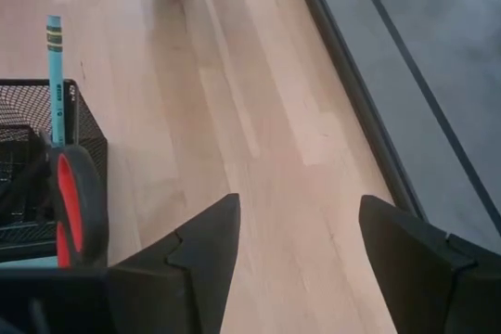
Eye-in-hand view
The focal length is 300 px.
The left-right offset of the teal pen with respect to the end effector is 14.2 cm to the left.
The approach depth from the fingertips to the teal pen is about 10.1 cm.
